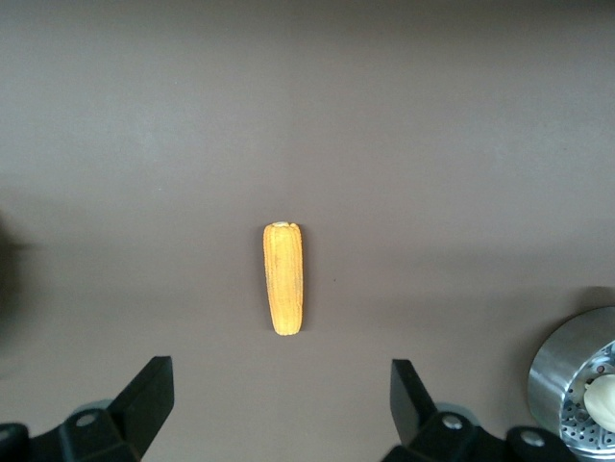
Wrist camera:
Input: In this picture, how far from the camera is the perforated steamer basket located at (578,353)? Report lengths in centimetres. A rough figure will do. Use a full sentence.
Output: In camera coordinates, the perforated steamer basket located at (578,353) has a depth of 47 centimetres.
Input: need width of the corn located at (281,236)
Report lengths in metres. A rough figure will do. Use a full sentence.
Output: The corn located at (281,236) measures 0.05 metres across.
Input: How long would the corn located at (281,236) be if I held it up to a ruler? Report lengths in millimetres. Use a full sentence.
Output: In the real world, the longest dimension of the corn located at (281,236) is about 155 millimetres.
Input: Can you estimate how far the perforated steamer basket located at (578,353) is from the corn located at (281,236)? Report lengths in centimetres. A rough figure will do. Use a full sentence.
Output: The Euclidean distance from the corn located at (281,236) to the perforated steamer basket located at (578,353) measures 41 centimetres.
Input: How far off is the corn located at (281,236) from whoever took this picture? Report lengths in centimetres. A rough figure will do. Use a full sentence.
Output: From where the picture was taken, the corn located at (281,236) is about 48 centimetres away.
